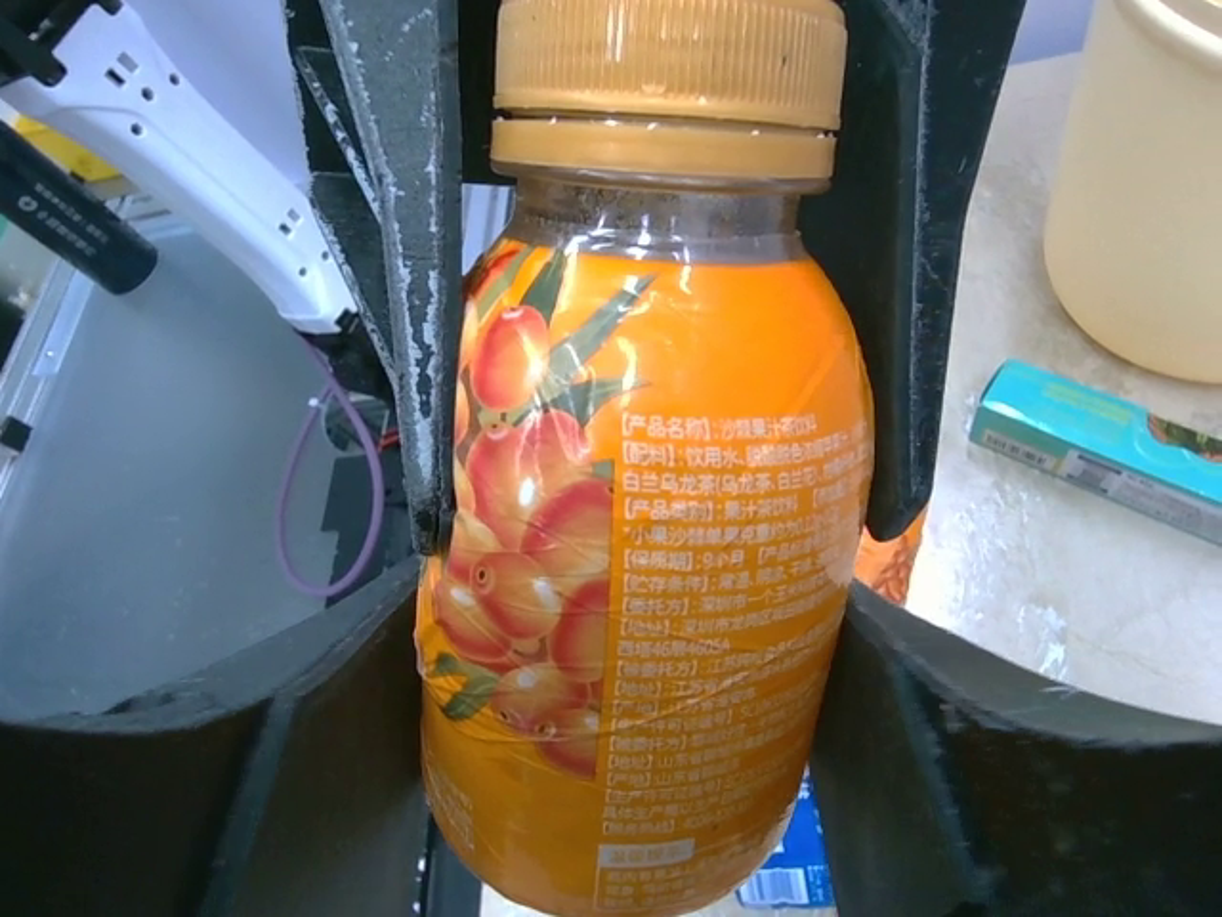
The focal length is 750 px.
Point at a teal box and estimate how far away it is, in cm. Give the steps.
Pixel: (1054, 425)
Edges: (1093, 491), (1129, 404)
Apparent size = sqrt((1129 - 1093)**2 + (491 - 404)**2) = 94 px
Physical size ~ 5.6 cm
Distance = focal length * physical size / apparent size = 750 * 5.6 / 94 = 44.7 cm
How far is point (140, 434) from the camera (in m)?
0.71
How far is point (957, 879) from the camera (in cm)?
6.6
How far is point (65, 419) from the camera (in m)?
0.76
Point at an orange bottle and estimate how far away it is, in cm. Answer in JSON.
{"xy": [634, 597], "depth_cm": 8.2}
